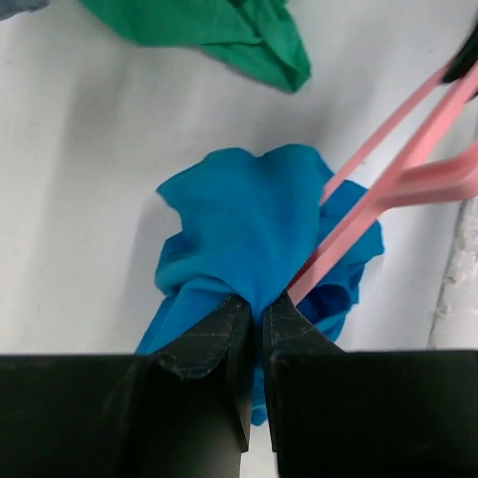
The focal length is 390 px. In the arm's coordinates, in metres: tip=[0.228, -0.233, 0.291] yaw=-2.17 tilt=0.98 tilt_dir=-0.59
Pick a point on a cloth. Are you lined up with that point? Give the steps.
Cloth: at (253, 35)
Where the gripper would land if it went straight down: (276, 282)
Error right in the image ~ -0.022 m
Error up in the image ~ 0.270 m
Image right, in the arm's axes = (cos(yaw), sin(yaw)) = (cos(-2.17), sin(-2.17)) = (-0.564, -0.826)
Image up, in the arm's axes = (-sin(yaw), cos(yaw)) = (0.826, -0.564)
Move = error right * image right + error up * image up = -0.022 * (-0.564, -0.826) + 0.270 * (0.826, -0.564) = (0.235, -0.134) m
Target = tip + move = (0.228, -0.233) + (0.235, -0.134) = (0.463, -0.367) m
Length of the move = sqrt(0.235**2 + (-0.134)**2) = 0.271 m
Lined up (within 0.02 m)? 0.271 >= 0.02, so no
